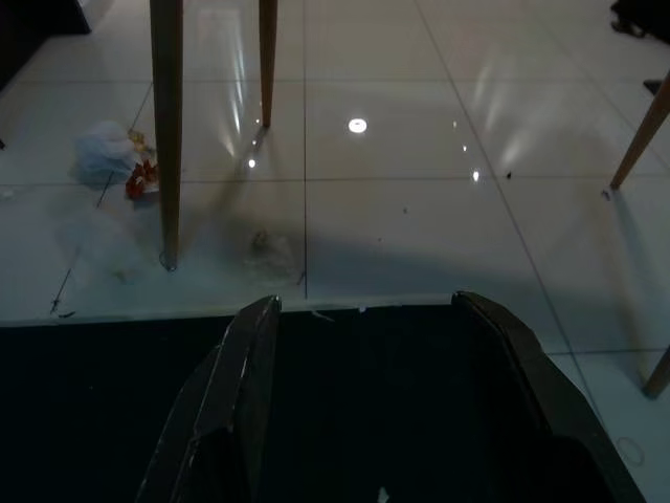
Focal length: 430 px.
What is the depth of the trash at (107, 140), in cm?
118.9
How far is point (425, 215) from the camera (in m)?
1.062
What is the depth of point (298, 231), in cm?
101.6
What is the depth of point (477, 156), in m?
1.223
